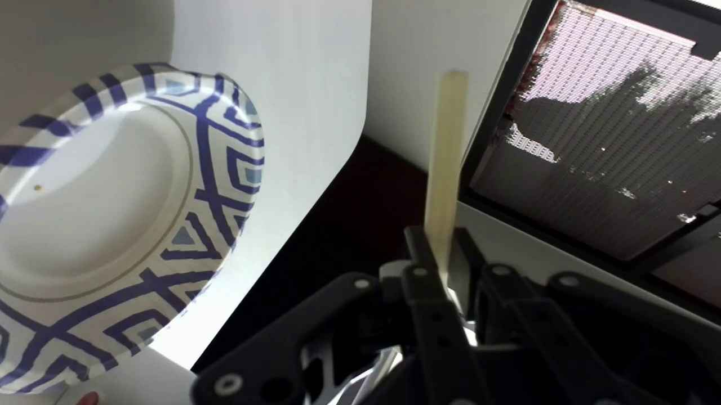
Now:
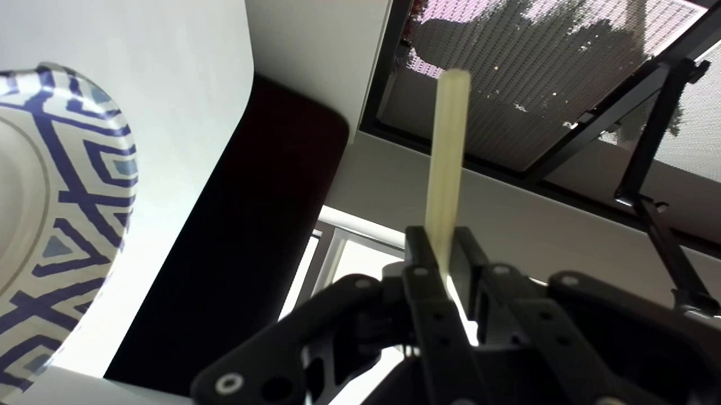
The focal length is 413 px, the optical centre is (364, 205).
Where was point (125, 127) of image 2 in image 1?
[261, 140]
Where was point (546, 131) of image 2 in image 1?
[657, 221]
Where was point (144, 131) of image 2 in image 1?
[268, 154]
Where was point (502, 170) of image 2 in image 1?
[600, 258]
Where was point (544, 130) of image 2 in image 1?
[655, 219]
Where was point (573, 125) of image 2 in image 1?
[690, 218]
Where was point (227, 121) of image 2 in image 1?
[334, 162]
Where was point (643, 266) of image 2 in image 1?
out of view
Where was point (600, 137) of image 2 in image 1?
[719, 237]
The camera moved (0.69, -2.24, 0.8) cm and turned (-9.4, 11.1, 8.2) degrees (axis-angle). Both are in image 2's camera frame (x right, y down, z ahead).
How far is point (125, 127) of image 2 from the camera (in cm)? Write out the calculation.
Match in image 1: (261, 140)
Lens distortion: small
With the camera's turn undone = (261, 140) rotated by (9.4, -11.1, -8.2) degrees = (150, 84)
Disparity in y = 84 - 127 = -43 px
Pixels from centre = 84 - 205 = -121 px
Depth = (focal length × move down - pixels from centre × move ahead) / disparity = (413 × (-2.24) - (-121) × 0.8) / (-43) = (-925.12 - (-96.8)) / (-43) = -828.32 / (-43) = 19.3 cm
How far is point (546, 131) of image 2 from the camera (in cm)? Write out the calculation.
Match in image 1: (657, 221)
Lens distortion: small
With the camera's turn undone = (657, 221) rotated by (9.4, -11.1, -8.2) degrees = (548, 122)
Disparity in y = 122 - 131 = -9 px, too small to triangulate
Depth ≈ 100.3 cm
